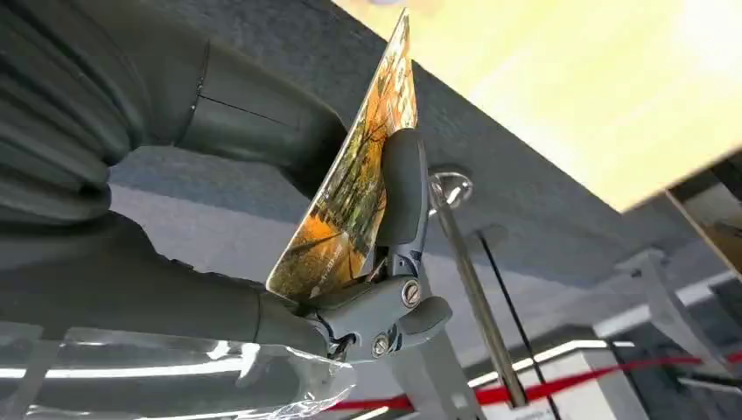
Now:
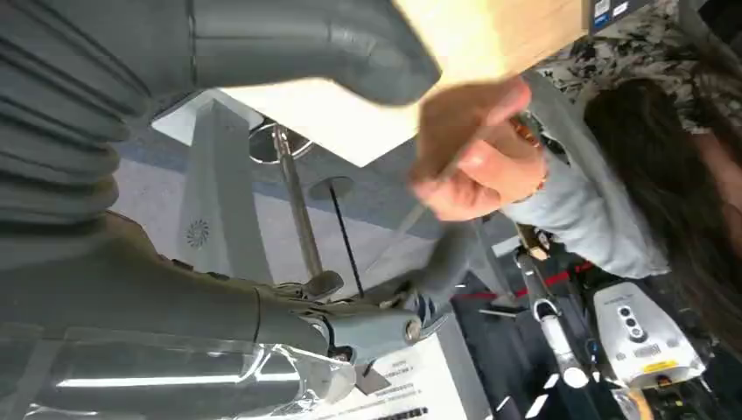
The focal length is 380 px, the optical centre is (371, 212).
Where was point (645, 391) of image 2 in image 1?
out of view
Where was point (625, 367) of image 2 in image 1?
out of view
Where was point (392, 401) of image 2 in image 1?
out of view
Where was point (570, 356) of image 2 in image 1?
out of view
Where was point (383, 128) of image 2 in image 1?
[673, 158]
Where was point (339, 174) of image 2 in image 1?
[492, 223]
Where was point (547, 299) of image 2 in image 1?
out of view
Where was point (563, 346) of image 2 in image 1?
out of view
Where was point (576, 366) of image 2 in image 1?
out of view
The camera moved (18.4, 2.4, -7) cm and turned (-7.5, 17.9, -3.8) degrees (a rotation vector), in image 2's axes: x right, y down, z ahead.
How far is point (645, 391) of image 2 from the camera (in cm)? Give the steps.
Match in image 1: out of view, so can't triangulate
Estimated depth ≈ 147.3 cm
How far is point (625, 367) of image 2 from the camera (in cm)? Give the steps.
Match in image 1: out of view, so can't triangulate
Estimated depth ≈ 148.4 cm
